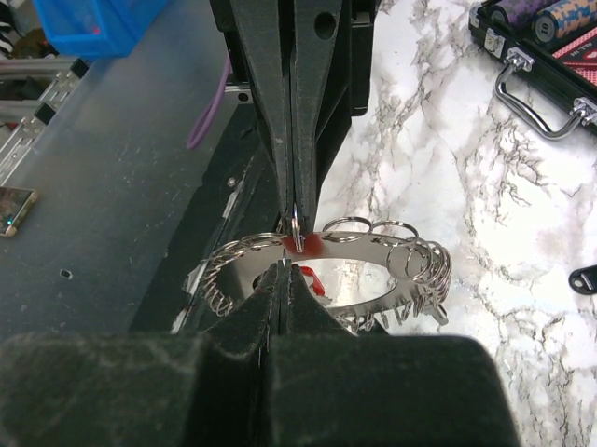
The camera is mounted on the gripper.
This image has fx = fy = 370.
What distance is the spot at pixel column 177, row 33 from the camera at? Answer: Approximately 0.673 m.
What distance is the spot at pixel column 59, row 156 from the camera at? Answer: Approximately 0.593 m.
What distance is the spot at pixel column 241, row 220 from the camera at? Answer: Approximately 0.426 m.
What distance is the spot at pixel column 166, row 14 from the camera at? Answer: Approximately 0.720 m.
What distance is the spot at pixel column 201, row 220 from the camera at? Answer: Approximately 0.443 m.
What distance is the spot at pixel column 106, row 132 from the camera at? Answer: Approximately 0.588 m.
